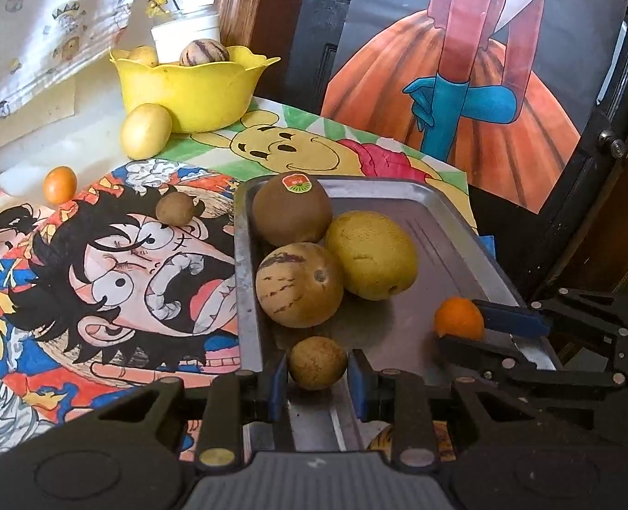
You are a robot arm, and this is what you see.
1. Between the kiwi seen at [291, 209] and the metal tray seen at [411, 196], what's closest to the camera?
The kiwi is closest.
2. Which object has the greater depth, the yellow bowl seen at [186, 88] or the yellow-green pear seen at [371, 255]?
The yellow bowl, I'd say.
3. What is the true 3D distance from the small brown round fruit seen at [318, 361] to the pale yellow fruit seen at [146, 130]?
11.3 in
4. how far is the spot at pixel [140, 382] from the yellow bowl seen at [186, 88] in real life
They're about 11.6 in apart.
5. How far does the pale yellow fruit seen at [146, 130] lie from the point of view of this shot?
Its depth is about 11.6 in.
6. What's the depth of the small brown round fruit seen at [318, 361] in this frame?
Looks like 5.4 in.
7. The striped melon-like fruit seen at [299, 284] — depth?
Close to 6.9 in.
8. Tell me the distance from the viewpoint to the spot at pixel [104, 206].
Maybe 9.6 in.
